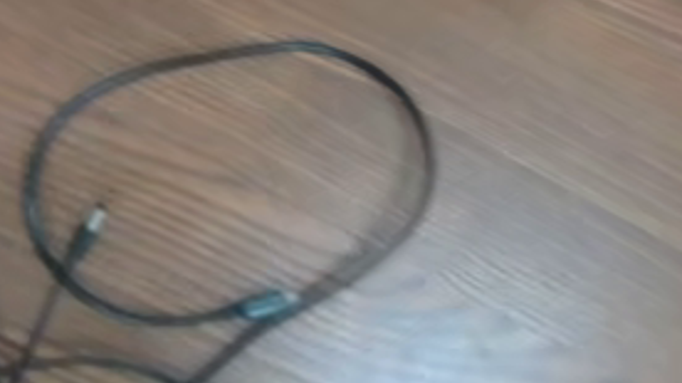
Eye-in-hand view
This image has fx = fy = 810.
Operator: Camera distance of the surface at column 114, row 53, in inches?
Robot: That's 18.4 inches.
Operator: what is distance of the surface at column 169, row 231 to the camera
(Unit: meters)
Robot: Roughly 0.449 meters from the viewpoint.
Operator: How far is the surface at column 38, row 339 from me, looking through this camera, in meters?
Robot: Roughly 0.427 meters from the viewpoint.
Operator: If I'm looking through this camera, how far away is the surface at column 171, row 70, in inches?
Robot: Estimated at 18.4 inches.
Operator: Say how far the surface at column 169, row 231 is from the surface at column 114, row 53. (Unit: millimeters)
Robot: Straight line: 105 millimeters.
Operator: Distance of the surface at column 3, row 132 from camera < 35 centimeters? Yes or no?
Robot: no
